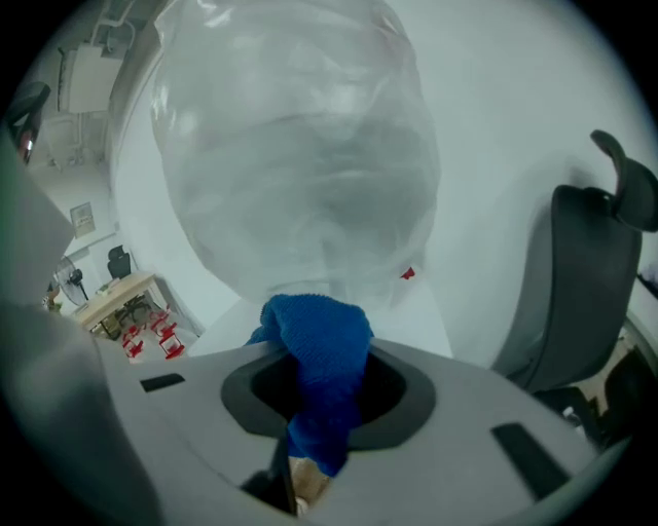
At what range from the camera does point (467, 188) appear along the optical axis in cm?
19.7

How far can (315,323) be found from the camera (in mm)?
79

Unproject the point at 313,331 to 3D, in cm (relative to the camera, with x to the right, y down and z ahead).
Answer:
(-0.8, 3.7, 7.5)

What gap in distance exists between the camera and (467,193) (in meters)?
0.200

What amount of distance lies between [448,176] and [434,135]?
0.071 metres

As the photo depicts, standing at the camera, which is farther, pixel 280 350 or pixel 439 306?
pixel 439 306

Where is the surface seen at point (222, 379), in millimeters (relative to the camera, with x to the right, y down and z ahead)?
(-45, 51, 48)

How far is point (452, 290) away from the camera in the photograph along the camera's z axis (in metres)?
0.272

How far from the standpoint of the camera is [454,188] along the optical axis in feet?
0.671

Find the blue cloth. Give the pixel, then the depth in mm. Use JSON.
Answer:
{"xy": [319, 360], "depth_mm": 68}

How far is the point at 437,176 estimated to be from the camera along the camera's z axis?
0.204 m

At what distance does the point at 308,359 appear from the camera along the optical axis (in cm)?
6.9

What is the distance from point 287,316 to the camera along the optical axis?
0.082 m

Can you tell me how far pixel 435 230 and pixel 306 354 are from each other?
28.1 centimetres

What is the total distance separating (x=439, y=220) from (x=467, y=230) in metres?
0.060

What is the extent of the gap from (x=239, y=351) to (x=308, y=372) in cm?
4.0

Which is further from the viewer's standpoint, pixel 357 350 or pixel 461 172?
pixel 461 172

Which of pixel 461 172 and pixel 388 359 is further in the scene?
pixel 461 172
